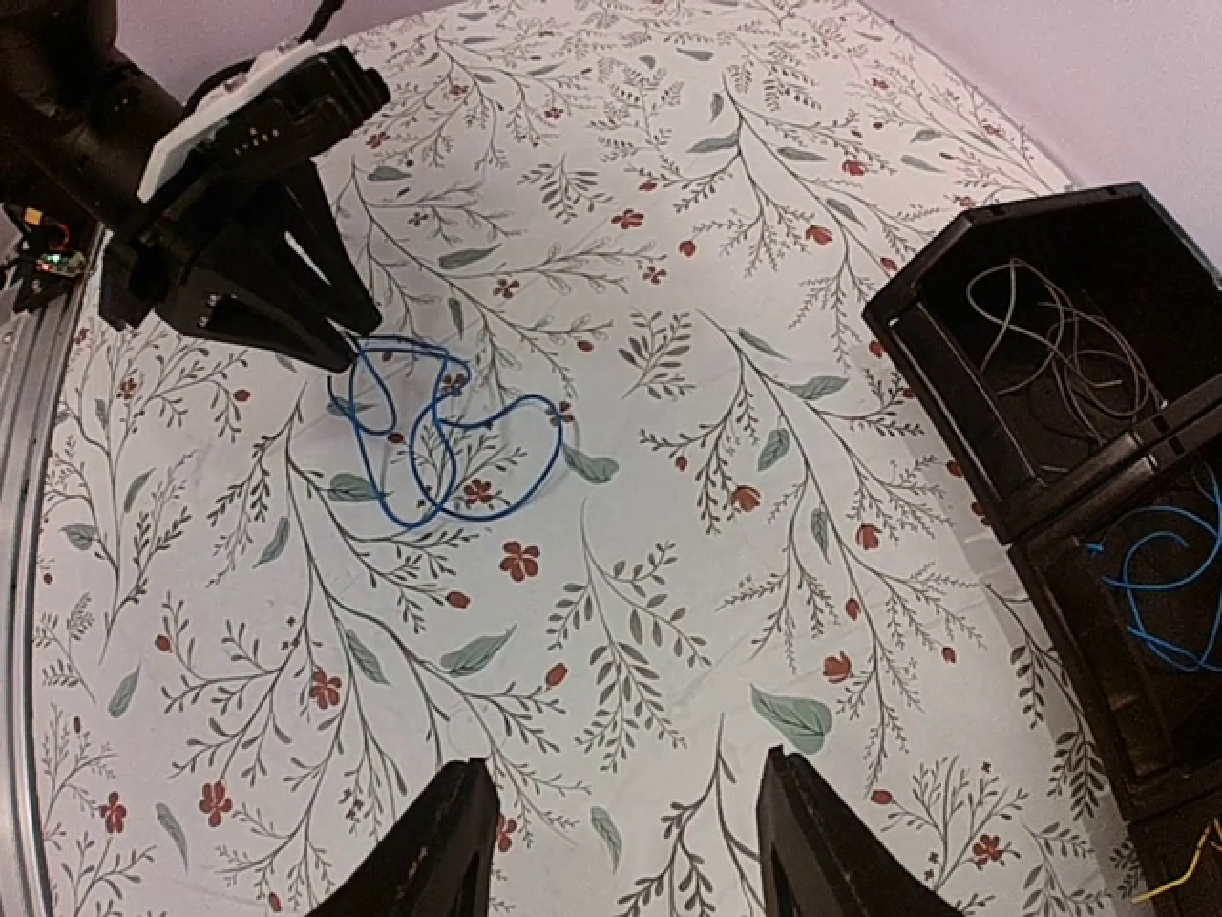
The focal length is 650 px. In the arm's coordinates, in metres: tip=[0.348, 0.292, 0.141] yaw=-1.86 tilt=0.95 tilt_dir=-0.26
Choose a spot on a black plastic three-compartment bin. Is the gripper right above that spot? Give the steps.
Black plastic three-compartment bin: at (1072, 495)
Going straight down, the gripper lands at: (635, 786)
Offset right in the image ≈ 0.160 m
Offset up in the image ≈ 0.079 m
Image right, in the arm's axes = (cos(yaw), sin(yaw)) = (cos(-1.86), sin(-1.86)) = (-0.285, -0.958)
Image up, in the arm's axes = (-sin(yaw), cos(yaw)) = (0.958, -0.285)
Move = offset right · image right + offset up · image up = 0.160 · (-0.285, -0.958) + 0.079 · (0.958, -0.285) = (0.030, -0.176) m
Target = tip + move = (0.348, 0.292) + (0.030, -0.176) = (0.378, 0.116) m
Distance to move = √(0.030² + (-0.176)²) = 0.179 m
Lined up (within 0.02 m)? 0.179 ≥ 0.02, so no
